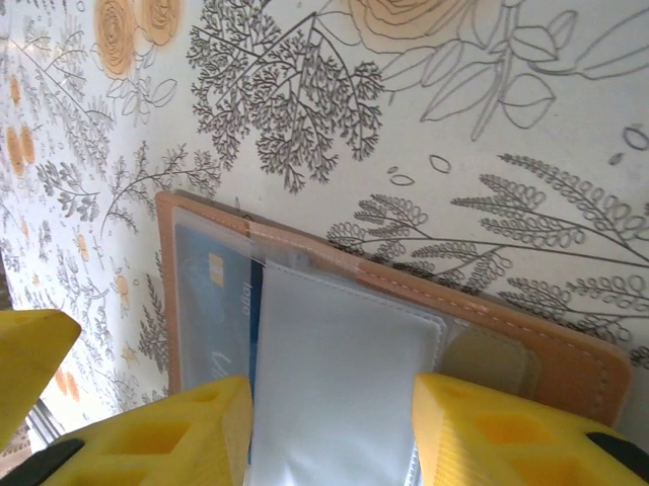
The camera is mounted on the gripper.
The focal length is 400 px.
remaining stroke from the gripper tips to the grey pocket leaf seen at (x=344, y=376) - 1.7 centimetres
gripper lateral delta to the grey pocket leaf seen at (x=344, y=376) - 0.4 centimetres right
